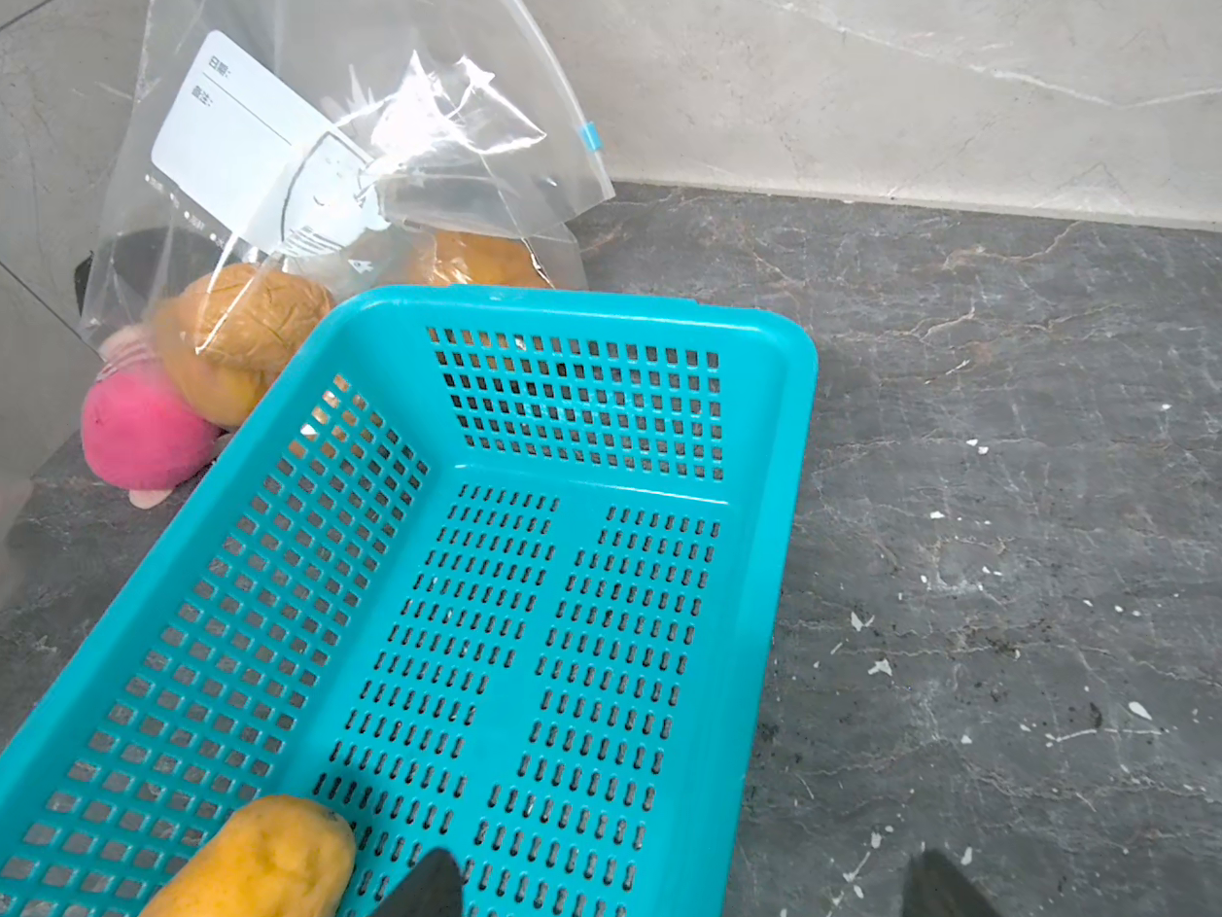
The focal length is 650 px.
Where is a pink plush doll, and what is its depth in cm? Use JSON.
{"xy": [146, 440], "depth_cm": 40.1}
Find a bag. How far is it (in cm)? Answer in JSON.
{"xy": [360, 141], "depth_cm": 33.3}
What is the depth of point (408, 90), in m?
0.344
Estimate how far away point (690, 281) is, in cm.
48.4
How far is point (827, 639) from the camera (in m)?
0.326
